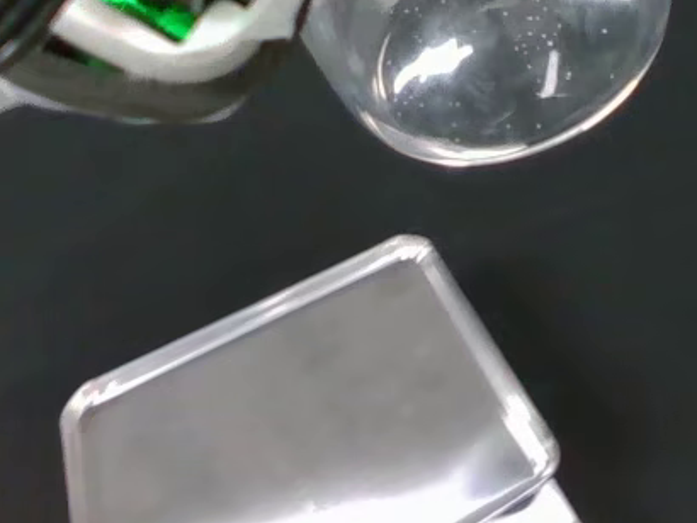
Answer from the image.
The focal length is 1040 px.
Q1. Looking at this photo, what's the depth of the pan at (x=303, y=435)?
A1. It's about 42.6 cm away.

Q2. Looking at this photo, what's the depth of point (x=680, y=165)?
A2. It's about 47.5 cm away.

Q3. Looking at this photo, what's the depth of point (x=267, y=208)?
A3. It's about 60.0 cm away.

Q4. Looking at this photo, what's the depth of point (x=521, y=299)?
A4. It's about 45.3 cm away.

Q5. Looking at this photo, what's the depth of point (x=325, y=511)?
A5. It's about 39.5 cm away.

